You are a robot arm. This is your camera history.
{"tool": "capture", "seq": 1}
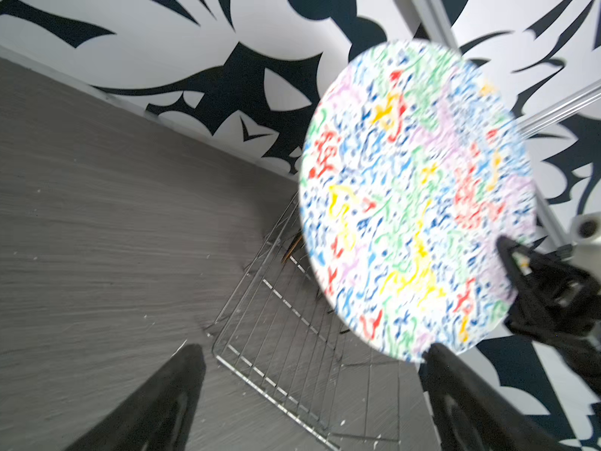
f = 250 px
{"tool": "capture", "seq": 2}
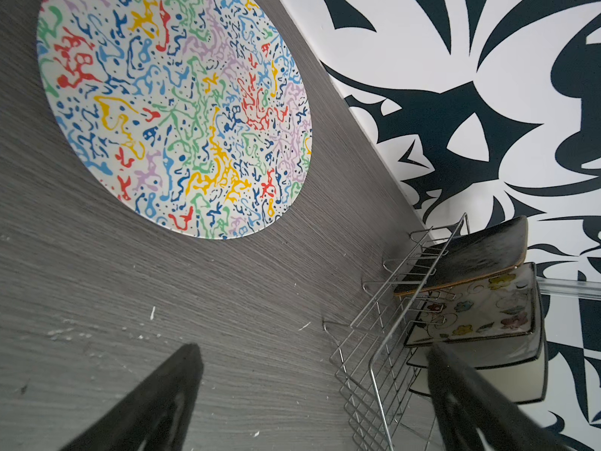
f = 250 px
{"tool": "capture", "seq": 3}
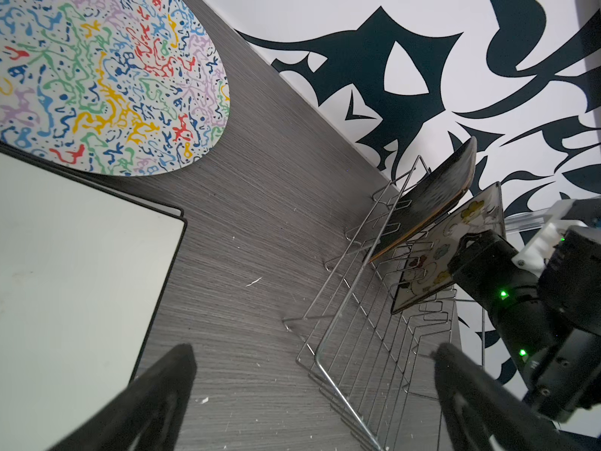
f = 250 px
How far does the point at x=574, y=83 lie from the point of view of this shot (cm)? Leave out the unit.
40.6
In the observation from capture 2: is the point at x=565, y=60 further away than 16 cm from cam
Yes.
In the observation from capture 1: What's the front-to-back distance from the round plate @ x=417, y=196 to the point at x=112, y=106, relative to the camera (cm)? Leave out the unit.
17.3
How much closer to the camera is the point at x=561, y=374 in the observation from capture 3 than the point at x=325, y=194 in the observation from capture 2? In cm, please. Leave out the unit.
20.2
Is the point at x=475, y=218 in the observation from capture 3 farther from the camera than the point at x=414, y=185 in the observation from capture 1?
Yes.
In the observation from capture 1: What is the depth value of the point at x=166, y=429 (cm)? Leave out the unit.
8.2
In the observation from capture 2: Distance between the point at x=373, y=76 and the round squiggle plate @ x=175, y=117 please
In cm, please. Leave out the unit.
32.3
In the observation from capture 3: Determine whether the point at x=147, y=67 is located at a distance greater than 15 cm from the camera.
Yes.
